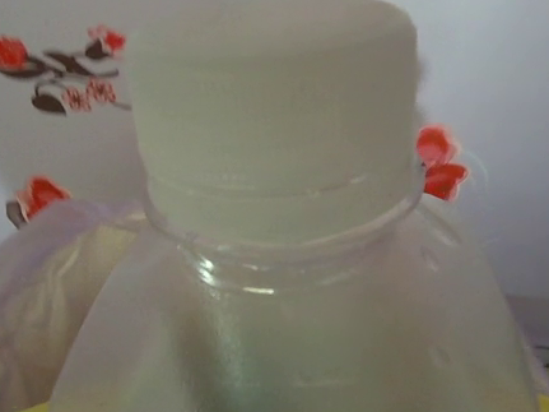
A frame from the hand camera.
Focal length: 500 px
Input: What's the camera's distance to pixel (445, 18)? Don't use digits.
Output: twelve inches
Input: Depth comparison between pixel (74, 77) and pixel (534, 244): which is farther?
Output: pixel (534, 244)
Input: Can you estimate how far pixel (8, 82) is from pixel (107, 66)? Don't use digits.
Output: three inches
